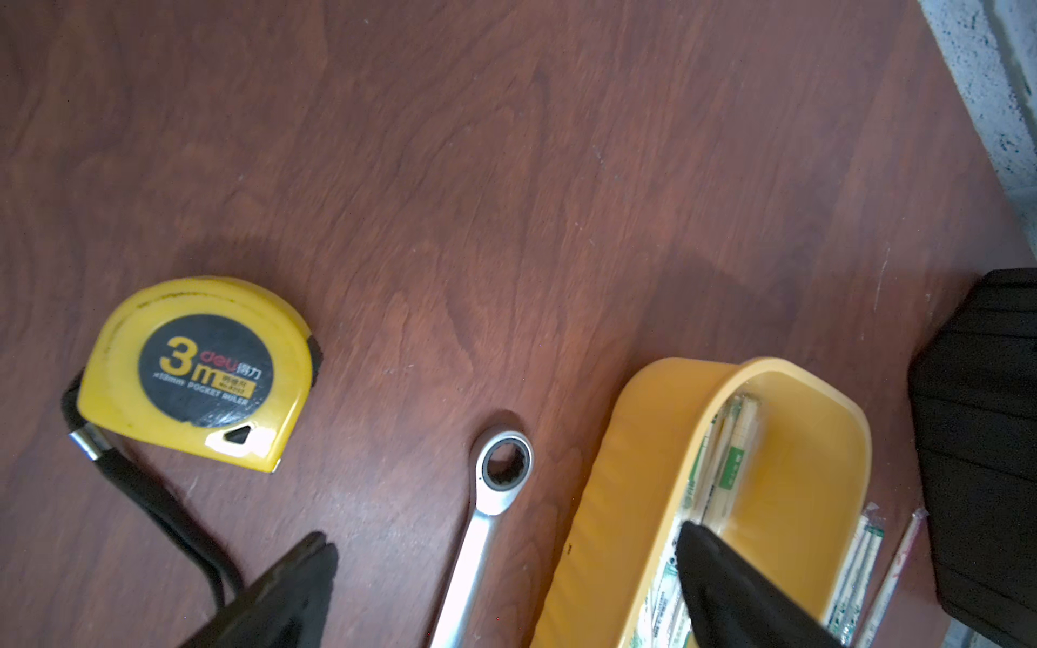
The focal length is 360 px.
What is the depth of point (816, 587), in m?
0.219
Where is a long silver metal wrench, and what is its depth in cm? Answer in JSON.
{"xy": [498, 480], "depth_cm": 18.4}
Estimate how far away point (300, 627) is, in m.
0.079
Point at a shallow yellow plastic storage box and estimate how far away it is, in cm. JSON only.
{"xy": [801, 495], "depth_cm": 24.2}
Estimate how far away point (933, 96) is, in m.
0.318
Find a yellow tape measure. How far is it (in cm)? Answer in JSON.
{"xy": [200, 376], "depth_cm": 11.4}
